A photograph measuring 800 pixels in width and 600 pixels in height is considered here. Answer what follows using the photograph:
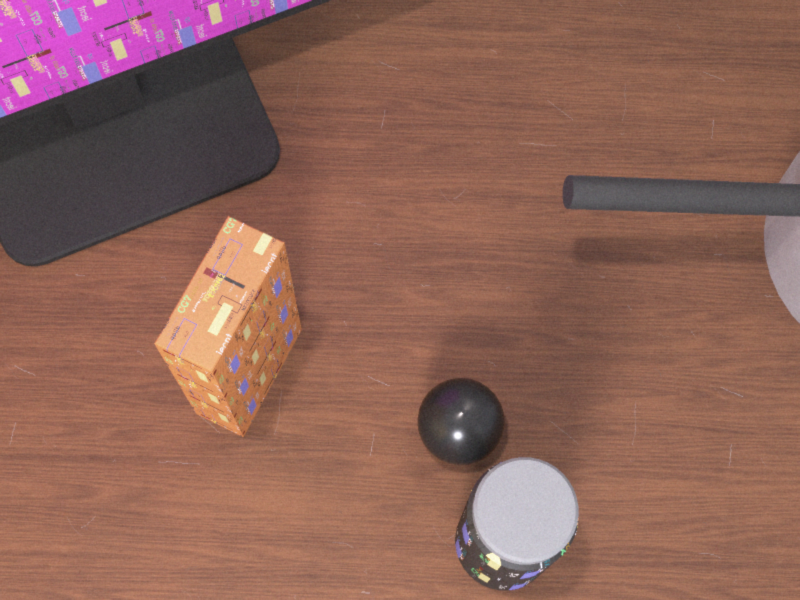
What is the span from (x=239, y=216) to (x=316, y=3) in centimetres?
16.8

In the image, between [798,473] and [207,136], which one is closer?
[798,473]

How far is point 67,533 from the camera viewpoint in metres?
0.887

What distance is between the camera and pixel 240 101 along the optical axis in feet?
3.219

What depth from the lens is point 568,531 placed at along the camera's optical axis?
74.3cm

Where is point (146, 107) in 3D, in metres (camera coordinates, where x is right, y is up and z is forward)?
(-0.194, 0.148, 0.978)

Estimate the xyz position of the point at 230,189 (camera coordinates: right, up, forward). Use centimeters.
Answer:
(-12.8, 8.3, 96.3)

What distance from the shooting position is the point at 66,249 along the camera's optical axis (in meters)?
0.942

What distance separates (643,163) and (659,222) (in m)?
0.050

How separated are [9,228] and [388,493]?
34.2 cm

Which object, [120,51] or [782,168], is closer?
[120,51]

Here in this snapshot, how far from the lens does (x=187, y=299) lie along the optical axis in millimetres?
750

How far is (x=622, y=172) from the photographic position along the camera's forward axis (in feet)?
3.211

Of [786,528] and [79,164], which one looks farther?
[79,164]

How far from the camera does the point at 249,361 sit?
818mm

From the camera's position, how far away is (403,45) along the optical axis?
101.0 cm

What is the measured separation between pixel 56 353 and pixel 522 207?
14.24 inches

